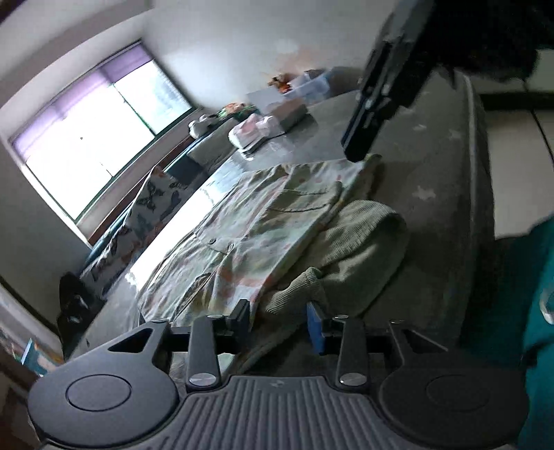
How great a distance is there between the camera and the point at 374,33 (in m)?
1.198

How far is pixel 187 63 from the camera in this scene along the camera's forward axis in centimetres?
224.8

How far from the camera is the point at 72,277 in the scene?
1.434m

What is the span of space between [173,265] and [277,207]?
0.709 feet

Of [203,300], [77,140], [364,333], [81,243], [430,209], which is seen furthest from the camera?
[77,140]

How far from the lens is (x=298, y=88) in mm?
1640

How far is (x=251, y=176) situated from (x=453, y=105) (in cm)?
36.0

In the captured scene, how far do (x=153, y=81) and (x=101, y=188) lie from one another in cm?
146.7

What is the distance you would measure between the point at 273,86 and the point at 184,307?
632mm

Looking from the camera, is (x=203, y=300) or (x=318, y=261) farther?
(x=203, y=300)

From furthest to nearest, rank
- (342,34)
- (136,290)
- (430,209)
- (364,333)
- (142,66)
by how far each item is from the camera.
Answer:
(142,66)
(342,34)
(136,290)
(430,209)
(364,333)

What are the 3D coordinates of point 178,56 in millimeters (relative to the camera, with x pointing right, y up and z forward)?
(-1156, 2142, 2211)

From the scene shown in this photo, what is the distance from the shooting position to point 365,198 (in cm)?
23.1

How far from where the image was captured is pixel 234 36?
5.676 feet

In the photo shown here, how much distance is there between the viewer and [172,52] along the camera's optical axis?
218.0cm

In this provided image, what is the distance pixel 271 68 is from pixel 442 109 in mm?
2148

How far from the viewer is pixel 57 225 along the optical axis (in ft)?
4.907

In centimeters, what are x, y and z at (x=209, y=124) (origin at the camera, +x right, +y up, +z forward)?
(-66.5, 113.6, 221.3)

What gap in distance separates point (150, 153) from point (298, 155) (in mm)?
2673

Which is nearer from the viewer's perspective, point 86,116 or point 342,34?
point 342,34

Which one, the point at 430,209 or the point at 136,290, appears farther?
the point at 136,290

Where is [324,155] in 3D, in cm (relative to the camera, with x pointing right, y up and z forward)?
(6.7, 12.8, 35.6)

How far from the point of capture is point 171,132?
2.617 metres
